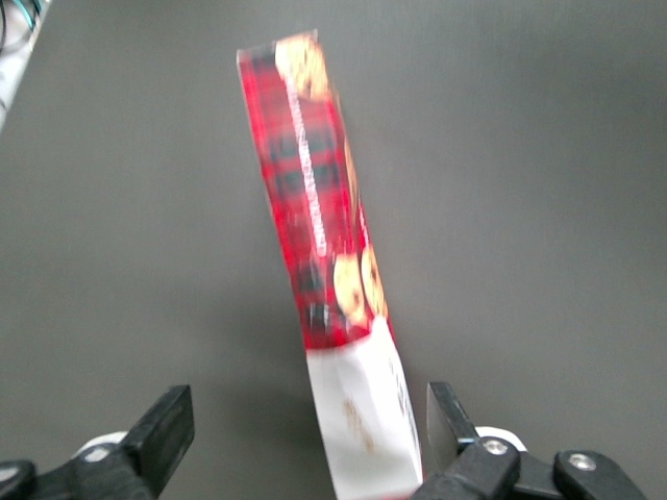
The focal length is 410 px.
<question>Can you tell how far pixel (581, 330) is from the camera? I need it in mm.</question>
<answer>Roughly 264 millimetres from the viewpoint.</answer>
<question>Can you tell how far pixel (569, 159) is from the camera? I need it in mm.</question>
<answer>Roughly 266 millimetres from the viewpoint.</answer>
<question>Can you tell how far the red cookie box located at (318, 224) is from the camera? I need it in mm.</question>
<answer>Roughly 180 millimetres from the viewpoint.</answer>
